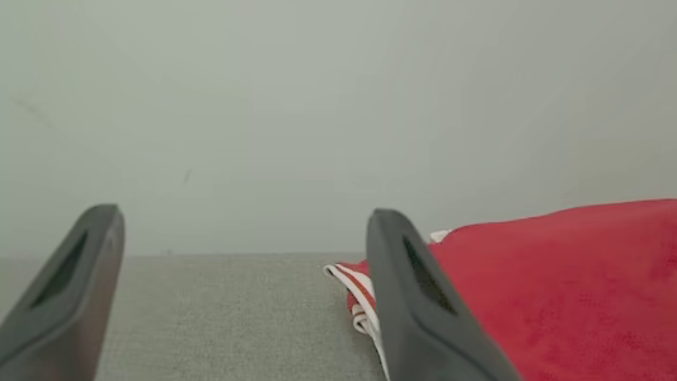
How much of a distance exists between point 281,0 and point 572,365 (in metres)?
0.416

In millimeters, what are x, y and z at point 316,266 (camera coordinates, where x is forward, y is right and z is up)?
(462, -16, -55)

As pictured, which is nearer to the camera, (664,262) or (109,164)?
(664,262)

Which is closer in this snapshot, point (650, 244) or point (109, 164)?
point (650, 244)

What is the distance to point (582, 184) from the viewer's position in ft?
2.277

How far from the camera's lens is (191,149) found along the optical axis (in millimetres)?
648

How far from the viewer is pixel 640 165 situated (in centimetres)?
69.0

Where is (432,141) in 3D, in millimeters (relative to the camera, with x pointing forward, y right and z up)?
(664, 95, 50)

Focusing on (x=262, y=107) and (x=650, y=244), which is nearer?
(x=650, y=244)

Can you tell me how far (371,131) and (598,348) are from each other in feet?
1.237

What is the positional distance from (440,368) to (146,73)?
58.3 centimetres

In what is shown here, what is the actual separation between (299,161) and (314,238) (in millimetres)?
91

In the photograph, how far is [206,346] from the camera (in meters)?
0.368

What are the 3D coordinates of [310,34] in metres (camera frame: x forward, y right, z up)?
(0.607, -0.027, 0.151)

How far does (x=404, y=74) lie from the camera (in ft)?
2.072

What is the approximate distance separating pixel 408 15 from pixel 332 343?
0.352m

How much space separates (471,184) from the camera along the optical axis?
0.686 metres

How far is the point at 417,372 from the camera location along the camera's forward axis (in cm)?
8.7

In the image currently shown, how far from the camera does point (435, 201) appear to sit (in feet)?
2.268

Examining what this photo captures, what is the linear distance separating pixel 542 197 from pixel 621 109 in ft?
0.382

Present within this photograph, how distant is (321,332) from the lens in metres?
0.387
